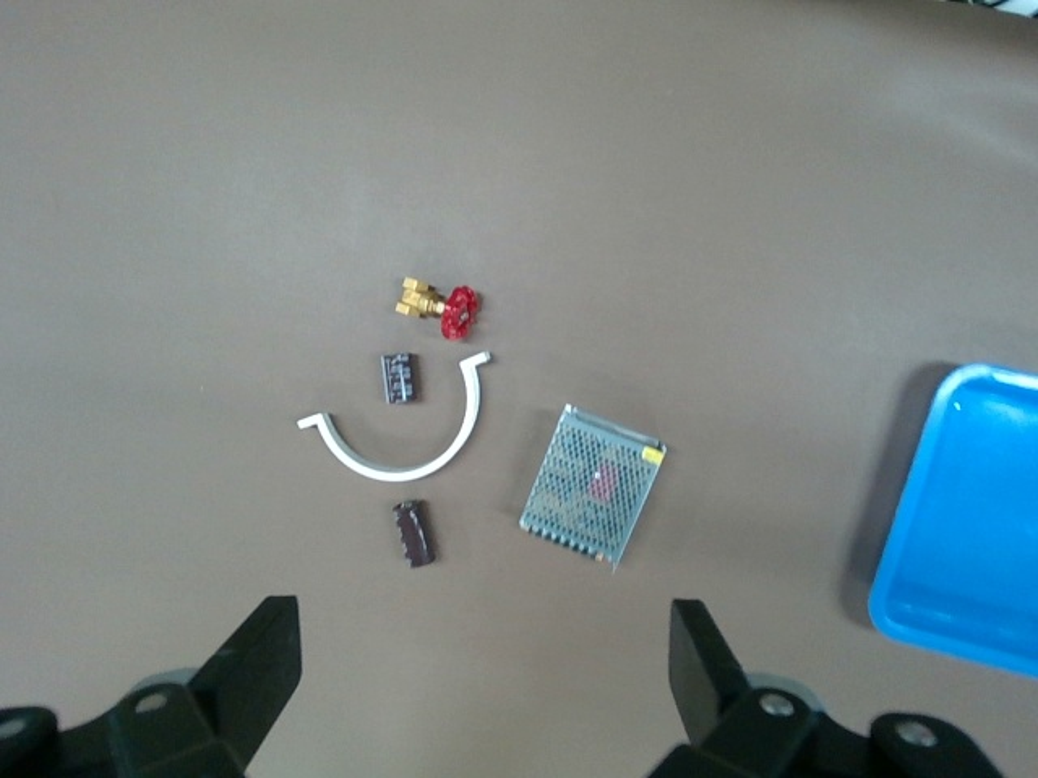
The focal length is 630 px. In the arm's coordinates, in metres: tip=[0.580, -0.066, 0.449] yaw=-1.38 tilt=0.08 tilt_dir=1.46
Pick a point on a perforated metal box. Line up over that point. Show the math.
Perforated metal box: pixel (600, 469)
Going straight down, the gripper lands at: (551, 429)
Offset right in the image ≈ 0.047 m
Offset up in the image ≈ -0.032 m
Image right, in the arm's axes = (cos(yaw), sin(yaw)) = (cos(-1.38), sin(-1.38)) = (0.190, -0.982)
Image up, in the arm's axes = (-sin(yaw), cos(yaw)) = (0.982, 0.190)
Move = offset right × image right + offset up × image up = 0.047 × (0.190, -0.982) + (-0.032) × (0.982, 0.190) = (-0.022, -0.052) m
Target = tip + move = (0.580, -0.066) + (-0.022, -0.052) = (0.558, -0.118) m
Length of the move = √((-0.022)² + (-0.052)²) = 0.056 m
Already lined up (within 0.02 m)? 0.056 ≥ 0.02, so no
